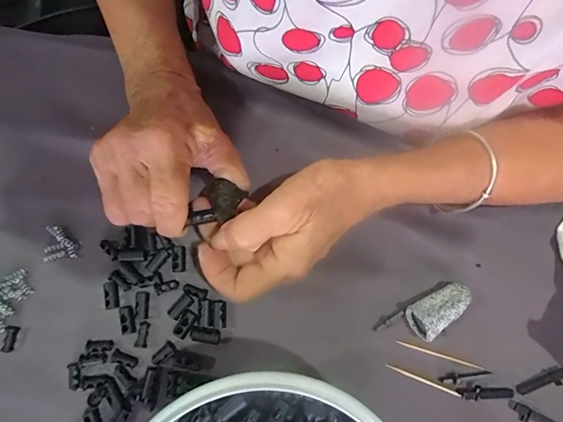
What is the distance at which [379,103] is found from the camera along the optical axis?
0.251 m

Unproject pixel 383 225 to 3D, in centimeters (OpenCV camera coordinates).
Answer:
(7.4, 1.0, 26.7)

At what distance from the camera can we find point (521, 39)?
180 mm

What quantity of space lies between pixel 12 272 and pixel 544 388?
0.380m

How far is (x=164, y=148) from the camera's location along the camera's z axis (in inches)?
8.54

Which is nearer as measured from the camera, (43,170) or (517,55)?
(517,55)

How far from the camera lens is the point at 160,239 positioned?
281 mm

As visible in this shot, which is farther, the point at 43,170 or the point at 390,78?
the point at 43,170

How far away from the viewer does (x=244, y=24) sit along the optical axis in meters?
0.239

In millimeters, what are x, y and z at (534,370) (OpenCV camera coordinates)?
(177, 111, 253)

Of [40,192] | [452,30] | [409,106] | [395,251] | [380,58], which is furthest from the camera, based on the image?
[40,192]

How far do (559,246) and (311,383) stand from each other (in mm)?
218

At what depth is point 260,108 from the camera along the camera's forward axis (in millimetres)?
302

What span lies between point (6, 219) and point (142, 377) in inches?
6.13

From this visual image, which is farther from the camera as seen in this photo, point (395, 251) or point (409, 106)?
point (395, 251)

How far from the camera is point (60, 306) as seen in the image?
0.891 ft

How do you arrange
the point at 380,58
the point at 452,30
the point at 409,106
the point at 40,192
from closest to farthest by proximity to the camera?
the point at 452,30 < the point at 380,58 < the point at 409,106 < the point at 40,192

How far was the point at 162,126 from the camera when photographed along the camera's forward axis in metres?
0.218

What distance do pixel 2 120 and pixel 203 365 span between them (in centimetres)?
26.5

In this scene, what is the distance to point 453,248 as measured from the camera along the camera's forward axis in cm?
27.2

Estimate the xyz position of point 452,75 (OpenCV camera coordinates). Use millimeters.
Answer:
(99, -78, 211)

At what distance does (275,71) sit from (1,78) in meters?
0.246

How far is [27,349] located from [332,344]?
0.687 feet
